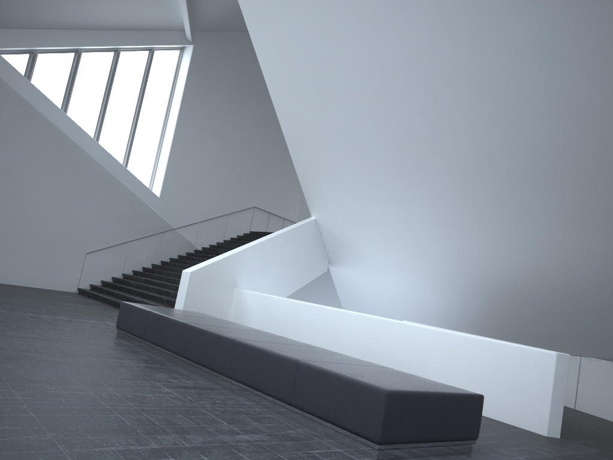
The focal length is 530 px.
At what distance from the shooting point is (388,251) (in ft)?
47.5

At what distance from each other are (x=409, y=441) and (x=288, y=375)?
4.34 ft

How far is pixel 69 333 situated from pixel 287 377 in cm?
430

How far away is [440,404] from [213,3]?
679 inches

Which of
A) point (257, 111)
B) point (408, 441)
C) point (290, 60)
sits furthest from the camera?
point (257, 111)

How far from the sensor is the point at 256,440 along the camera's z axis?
422cm

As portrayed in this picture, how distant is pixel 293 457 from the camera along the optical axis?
395cm

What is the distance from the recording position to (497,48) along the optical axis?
773 cm

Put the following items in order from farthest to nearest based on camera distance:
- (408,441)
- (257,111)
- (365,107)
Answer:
(257,111) → (365,107) → (408,441)

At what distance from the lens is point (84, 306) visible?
1255 centimetres

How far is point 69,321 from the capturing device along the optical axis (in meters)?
9.38

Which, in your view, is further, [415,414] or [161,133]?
[161,133]

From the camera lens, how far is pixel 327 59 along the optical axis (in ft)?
36.5

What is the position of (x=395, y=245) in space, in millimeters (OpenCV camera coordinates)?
(2331, 400, 13918)

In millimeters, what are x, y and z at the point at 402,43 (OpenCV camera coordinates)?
(1654, -3211, 9140)

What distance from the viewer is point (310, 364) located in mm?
5063

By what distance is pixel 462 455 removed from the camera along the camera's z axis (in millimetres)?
5009

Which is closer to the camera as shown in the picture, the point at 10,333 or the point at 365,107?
the point at 10,333

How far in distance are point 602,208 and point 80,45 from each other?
14.9 meters

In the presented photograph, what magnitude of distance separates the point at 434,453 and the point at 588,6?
214 inches

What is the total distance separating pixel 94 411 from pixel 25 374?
1254mm

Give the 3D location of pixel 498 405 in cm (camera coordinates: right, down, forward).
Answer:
(270, 247, 746)

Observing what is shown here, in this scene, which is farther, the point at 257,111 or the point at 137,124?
the point at 257,111
